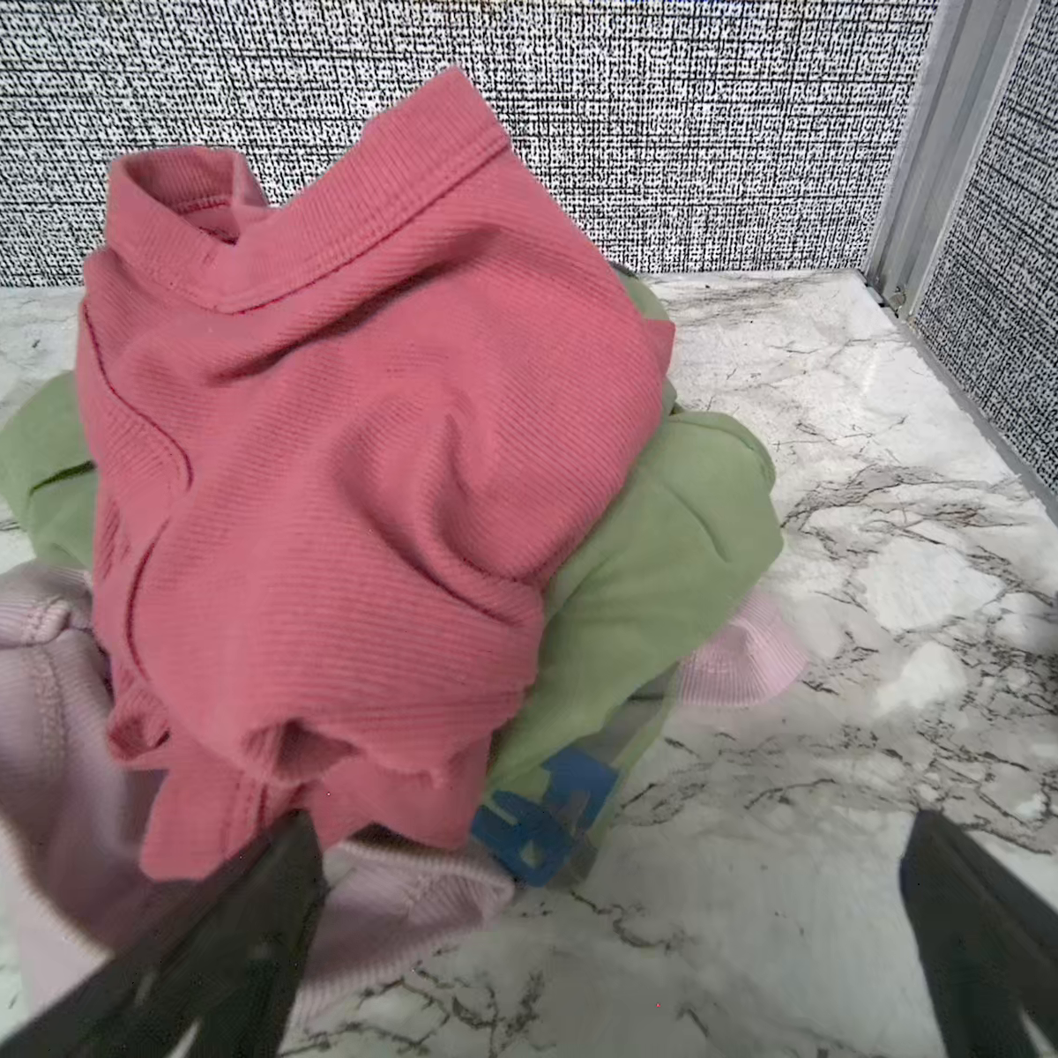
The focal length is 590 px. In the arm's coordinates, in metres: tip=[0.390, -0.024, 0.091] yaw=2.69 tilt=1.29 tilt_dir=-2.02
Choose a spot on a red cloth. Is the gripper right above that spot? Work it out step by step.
Red cloth: at (373, 368)
Going straight down, the gripper lands at: (604, 972)
Error right in the image ≈ -0.049 m
Error up in the image ≈ 0.074 m
Image right, in the arm's axes = (cos(yaw), sin(yaw)) = (cos(2.69), sin(2.69)) = (-0.900, 0.436)
Image up, in the arm's axes = (-sin(yaw), cos(yaw)) = (-0.436, -0.900)
Move = error right × image right + error up × image up = -0.049 × (-0.900, 0.436) + 0.074 × (-0.436, -0.900) = (0.012, -0.088) m
Goal = tip + move = (0.390, -0.024) + (0.012, -0.088) = (0.402, -0.112) m
Distance to move = √(0.012² + (-0.088)²) = 0.089 m
Lined up (within 0.02 m)? 0.089 ≥ 0.02, so no
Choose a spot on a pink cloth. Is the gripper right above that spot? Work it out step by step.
Pink cloth: at (749, 659)
Going straight down, the gripper lands at: (604, 972)
Error right in the image ≈ 0.049 m
Error up in the image ≈ 0.082 m
Image right, in the arm's axes = (cos(yaw), sin(yaw)) = (cos(2.69), sin(2.69)) = (-0.900, 0.436)
Image up, in the arm's axes = (-sin(yaw), cos(yaw)) = (-0.436, -0.900)
Move = error right × image right + error up × image up = 0.049 × (-0.900, 0.436) + 0.082 × (-0.436, -0.900) = (-0.080, -0.052) m
Goal = tip + move = (0.390, -0.024) + (-0.080, -0.052) = (0.310, -0.076) m
Distance to move = √((-0.080)² + (-0.052)²) = 0.095 m
Lined up (within 0.02 m)? 0.095 ≥ 0.02, so no
